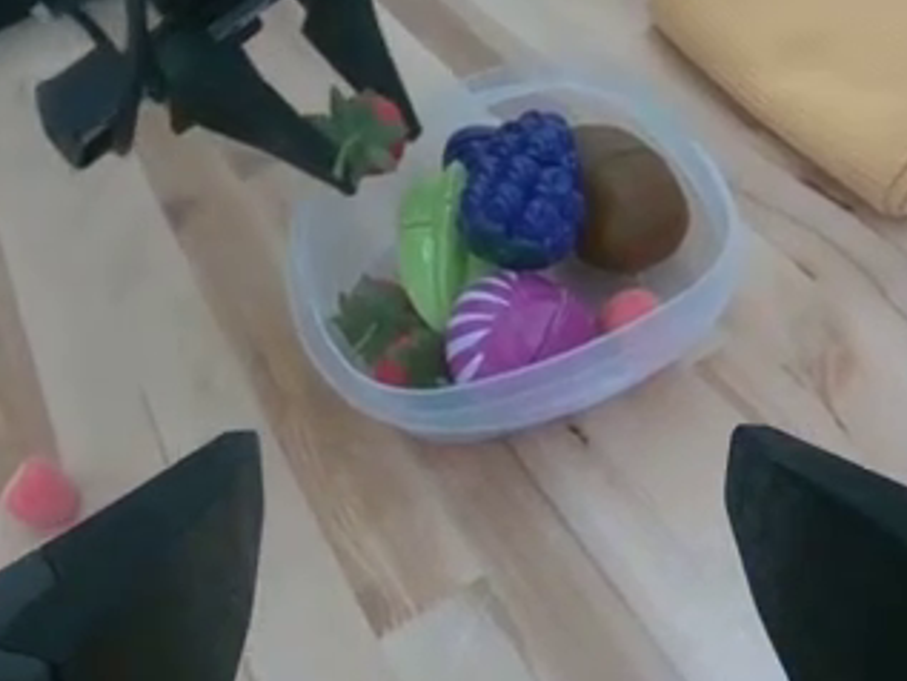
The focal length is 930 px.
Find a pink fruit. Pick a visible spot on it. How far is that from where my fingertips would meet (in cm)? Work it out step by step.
Where the fingertips would meet: at (501, 463), depth ≈ 10.9 cm
Pink fruit: at (525, 321), depth ≈ 33.0 cm
Ahead = object depth − fingertip depth = 33.0 − 10.9 = 22.1 cm
Right of the fingertips ≈ 3.0 cm
Down from the fingertips ≈ -1.2 cm
Total distance = √(ahead² + right² + down²) = √(22.1² + 3.0² + (-1.2)²) = 22.3 cm
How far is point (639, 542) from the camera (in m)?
0.324
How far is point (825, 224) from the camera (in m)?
0.391
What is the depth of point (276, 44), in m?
0.577
